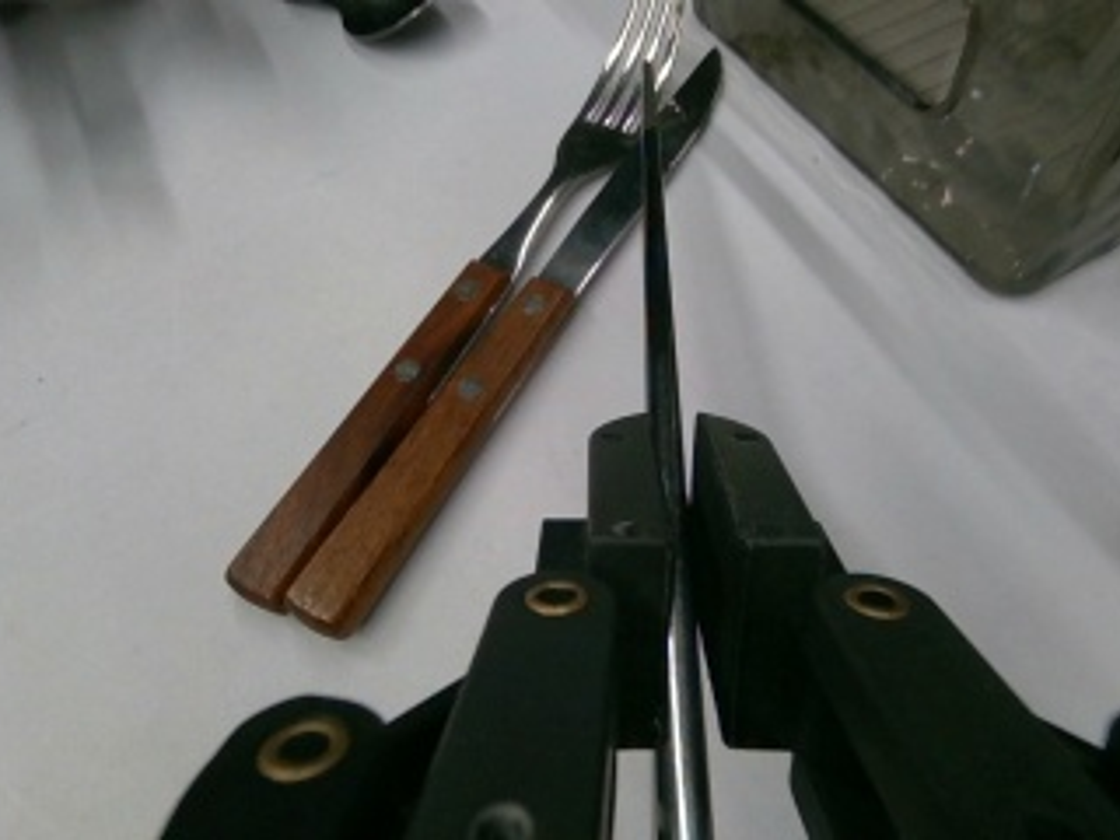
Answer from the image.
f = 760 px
The span of the handle located at x=344, y=579 along its longest direction is 0.095 m.
The handle located at x=344, y=579 measures 0.014 m across.
The range from the camera to the tan-handled utensil located at x=334, y=477 is 0.169 m.
